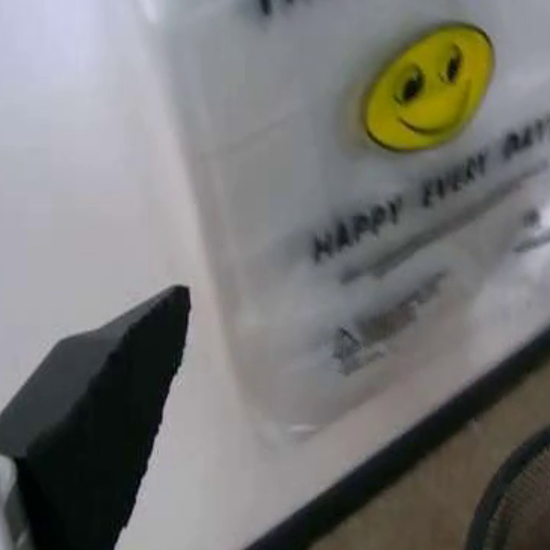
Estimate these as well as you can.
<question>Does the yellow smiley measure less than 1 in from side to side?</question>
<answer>No</answer>
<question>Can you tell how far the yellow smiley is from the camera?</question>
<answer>Roughly 13.9 in</answer>
